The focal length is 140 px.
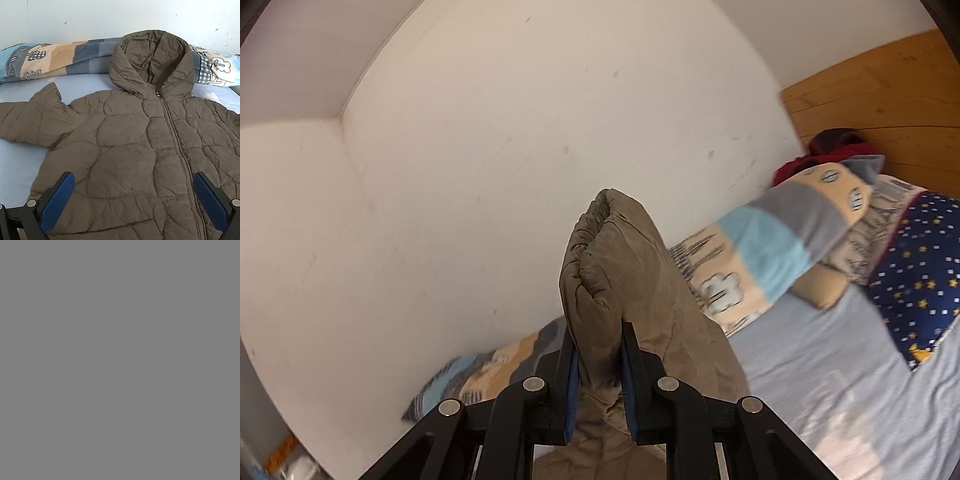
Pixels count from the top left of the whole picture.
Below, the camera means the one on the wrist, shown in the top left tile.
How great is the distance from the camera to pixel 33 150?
0.871 feet

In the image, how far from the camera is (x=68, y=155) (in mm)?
209

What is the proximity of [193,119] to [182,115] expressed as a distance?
27mm

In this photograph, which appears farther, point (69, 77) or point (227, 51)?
point (227, 51)

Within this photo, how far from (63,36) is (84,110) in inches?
37.03

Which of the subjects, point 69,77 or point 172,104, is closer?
point 172,104

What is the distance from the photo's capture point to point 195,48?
688 millimetres

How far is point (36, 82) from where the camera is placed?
0.572 m

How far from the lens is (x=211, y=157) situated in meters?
0.202

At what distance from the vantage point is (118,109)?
0.314 m

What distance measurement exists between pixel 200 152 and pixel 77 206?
0.710 feet

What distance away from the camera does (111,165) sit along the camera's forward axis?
0.650ft

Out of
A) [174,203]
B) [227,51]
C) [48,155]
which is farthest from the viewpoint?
[227,51]

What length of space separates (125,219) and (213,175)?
0.512ft

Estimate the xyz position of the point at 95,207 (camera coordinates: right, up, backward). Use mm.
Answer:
(-34, -109, -149)

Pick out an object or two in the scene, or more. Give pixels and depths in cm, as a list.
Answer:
- long patchwork pillow (49,58): 57.0 cm
- brown quilted hooded jacket (135,153): 21.4 cm

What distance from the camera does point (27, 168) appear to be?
0.745 feet

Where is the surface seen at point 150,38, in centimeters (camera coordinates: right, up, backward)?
(9.7, 27.9, -41.0)
